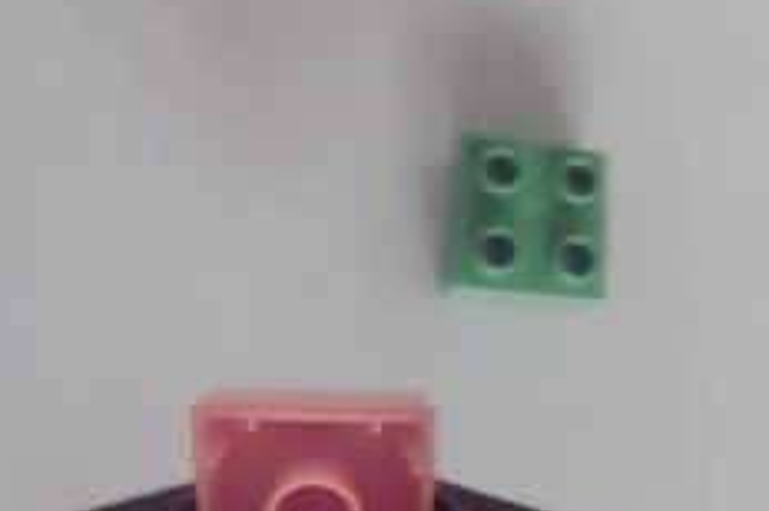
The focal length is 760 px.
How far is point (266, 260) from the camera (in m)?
0.166
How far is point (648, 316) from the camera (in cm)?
16.2
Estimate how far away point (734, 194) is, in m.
0.164
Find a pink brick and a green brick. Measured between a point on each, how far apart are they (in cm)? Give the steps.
Pink brick: at (313, 459), depth ~ 9.5 cm
Green brick: at (528, 190), depth ~ 14.6 cm
Difference in the image plane ~ 6.0 cm
Depth difference = 14.6 - 9.5 = 5.1 cm
Straight-line distance = sqrt(difference in the image plane**2 + depth difference**2) = sqrt(6.0**2 + 5.1**2) = 7.9 cm
